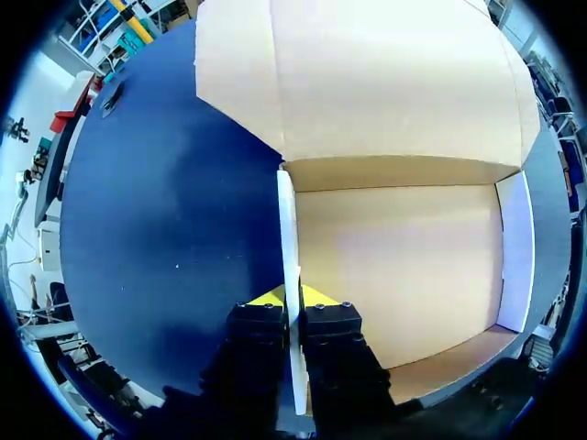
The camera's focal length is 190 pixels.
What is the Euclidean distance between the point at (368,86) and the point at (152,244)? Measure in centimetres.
18.7 centimetres

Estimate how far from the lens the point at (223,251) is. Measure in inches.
4.9 inches

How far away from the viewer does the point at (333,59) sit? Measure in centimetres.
6.3 centimetres

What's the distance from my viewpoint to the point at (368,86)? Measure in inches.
2.6 inches

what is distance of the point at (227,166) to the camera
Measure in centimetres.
13.4 centimetres

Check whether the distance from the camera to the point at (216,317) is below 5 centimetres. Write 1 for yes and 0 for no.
0

